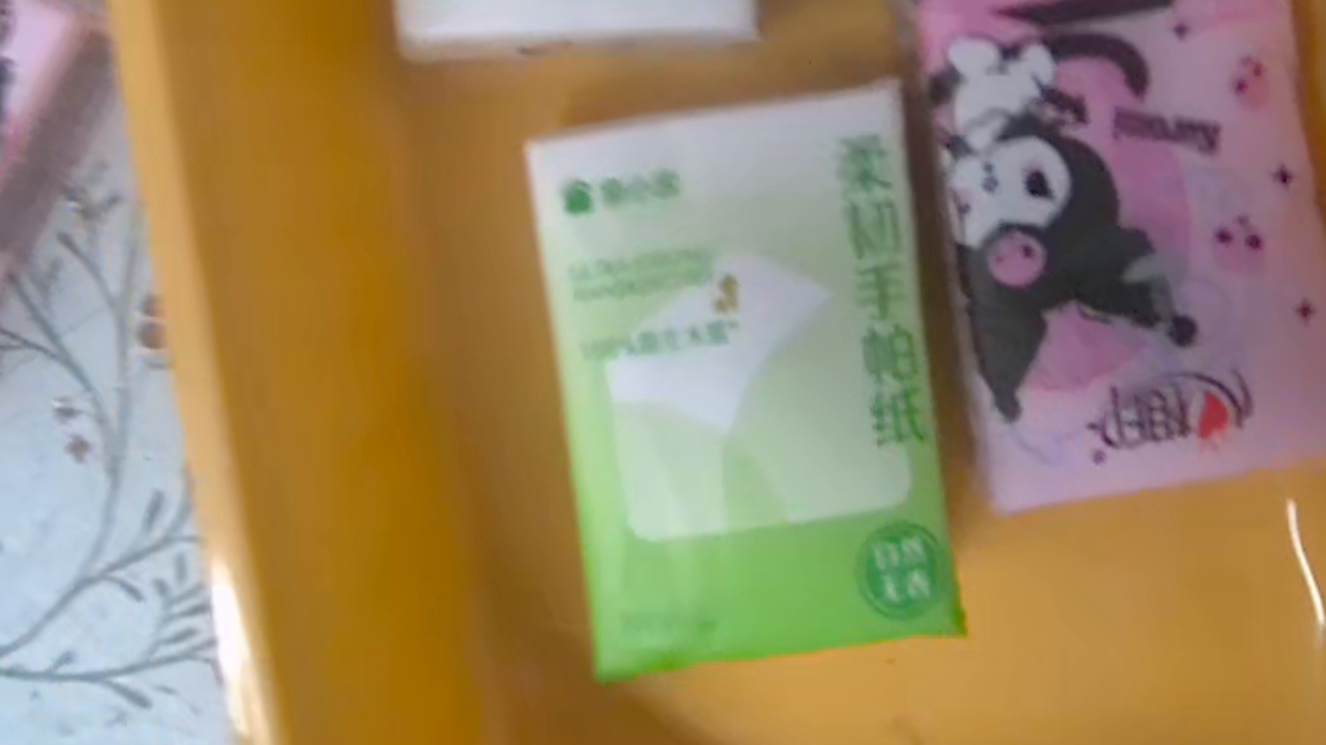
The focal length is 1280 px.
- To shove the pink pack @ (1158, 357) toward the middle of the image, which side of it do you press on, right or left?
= right
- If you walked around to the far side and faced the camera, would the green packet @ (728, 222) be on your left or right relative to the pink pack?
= right
